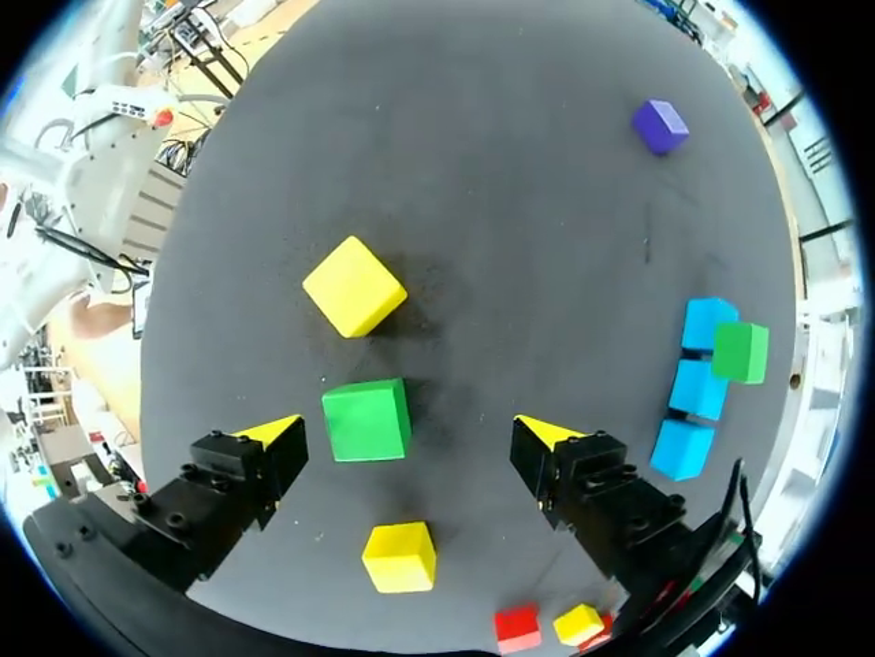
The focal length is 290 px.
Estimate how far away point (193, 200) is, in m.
0.155
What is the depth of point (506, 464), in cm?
12.7
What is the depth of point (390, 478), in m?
0.132
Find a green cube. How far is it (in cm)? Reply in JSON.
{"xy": [365, 414], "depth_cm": 10.4}
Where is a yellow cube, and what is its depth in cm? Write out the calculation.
Position in the image: (350, 286)
Endpoints: (326, 314), (381, 264)
Apparent size = sqrt((381 - 326)^2 + (314 - 264)^2) = 74 px
Physical size: about 2.8 cm
Depth = focal length * physical size / apparent size = 290 * 2.8 / 74 = 11.0 cm
